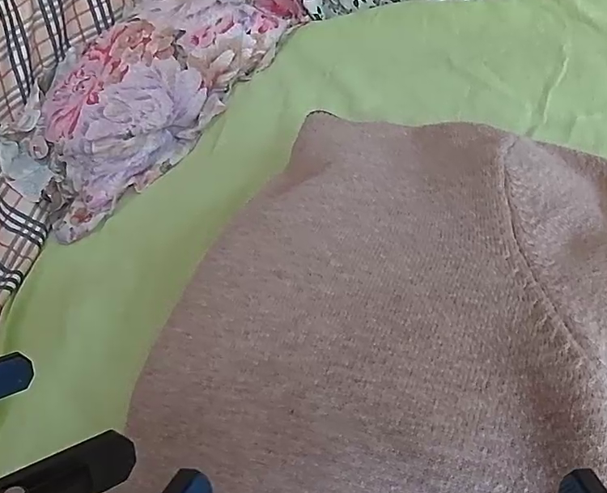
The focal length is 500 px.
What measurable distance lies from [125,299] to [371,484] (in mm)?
317

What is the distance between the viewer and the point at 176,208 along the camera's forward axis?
1.630 ft

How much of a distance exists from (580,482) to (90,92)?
66.6 centimetres

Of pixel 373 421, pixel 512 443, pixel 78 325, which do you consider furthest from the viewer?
pixel 78 325

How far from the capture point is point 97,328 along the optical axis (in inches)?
15.59

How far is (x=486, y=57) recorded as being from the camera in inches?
16.22

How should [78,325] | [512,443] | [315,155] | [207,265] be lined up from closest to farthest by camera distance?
[512,443] → [207,265] → [315,155] → [78,325]

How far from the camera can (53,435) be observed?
320mm

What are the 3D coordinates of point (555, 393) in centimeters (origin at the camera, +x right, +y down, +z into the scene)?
(8.2, 4.6, 14.3)

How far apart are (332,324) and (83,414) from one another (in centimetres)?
22.9

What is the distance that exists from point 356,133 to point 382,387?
0.195m

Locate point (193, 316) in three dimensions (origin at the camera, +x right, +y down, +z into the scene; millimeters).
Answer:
(-52, 31, 230)

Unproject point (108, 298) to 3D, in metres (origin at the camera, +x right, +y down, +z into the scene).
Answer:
(-0.177, 0.040, 0.426)

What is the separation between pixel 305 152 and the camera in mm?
326

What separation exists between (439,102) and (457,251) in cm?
24.5

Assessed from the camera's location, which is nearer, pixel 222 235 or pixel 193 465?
pixel 193 465

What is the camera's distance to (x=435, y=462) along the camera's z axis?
0.483ft

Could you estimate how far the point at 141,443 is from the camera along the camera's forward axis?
203mm

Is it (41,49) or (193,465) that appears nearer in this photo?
(193,465)

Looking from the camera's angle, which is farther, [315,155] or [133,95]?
[133,95]

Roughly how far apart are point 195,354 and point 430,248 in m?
0.113

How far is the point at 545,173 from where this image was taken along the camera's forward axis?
227 mm

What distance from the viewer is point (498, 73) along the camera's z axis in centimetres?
39.3
